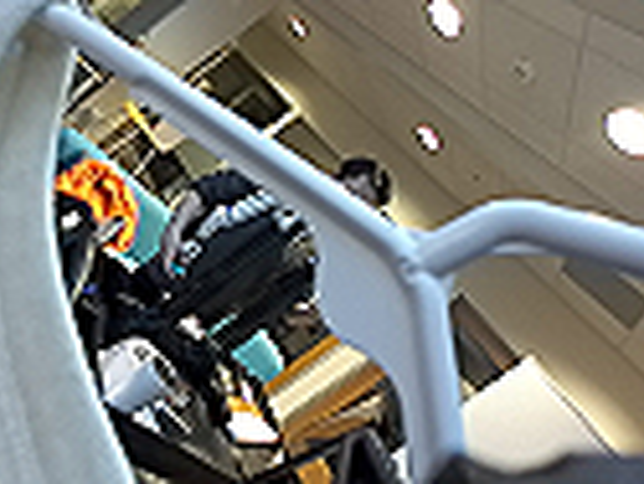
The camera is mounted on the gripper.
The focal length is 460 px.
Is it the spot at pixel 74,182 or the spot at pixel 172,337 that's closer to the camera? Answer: spot at pixel 172,337
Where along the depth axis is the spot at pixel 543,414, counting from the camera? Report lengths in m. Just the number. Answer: 2.04
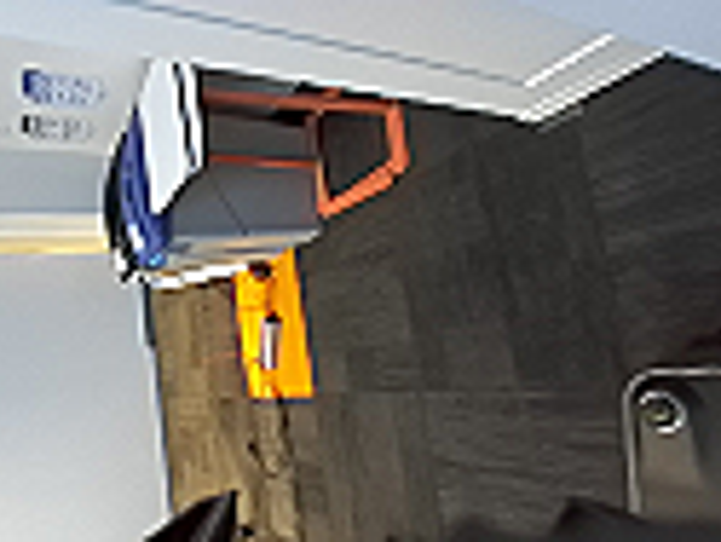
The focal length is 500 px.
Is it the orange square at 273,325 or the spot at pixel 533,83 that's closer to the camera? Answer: spot at pixel 533,83
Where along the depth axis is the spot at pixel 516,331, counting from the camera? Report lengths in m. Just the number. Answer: 1.31
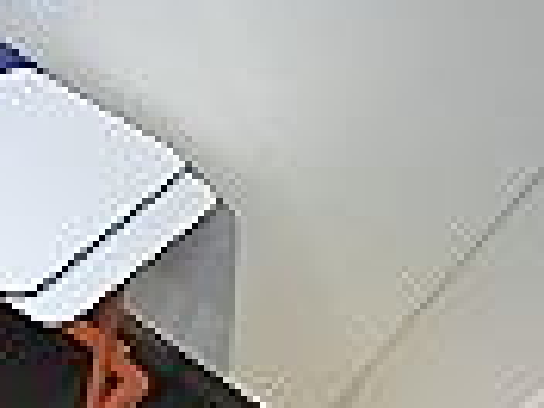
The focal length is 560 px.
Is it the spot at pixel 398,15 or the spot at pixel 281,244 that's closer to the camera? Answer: spot at pixel 398,15
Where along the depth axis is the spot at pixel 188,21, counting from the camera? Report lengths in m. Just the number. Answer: 0.92
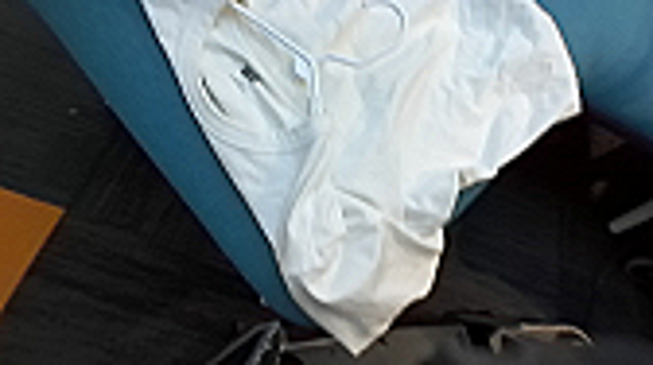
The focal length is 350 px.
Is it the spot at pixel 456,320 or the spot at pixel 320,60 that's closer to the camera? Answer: spot at pixel 320,60
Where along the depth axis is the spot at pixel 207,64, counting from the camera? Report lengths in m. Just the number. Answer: 0.37
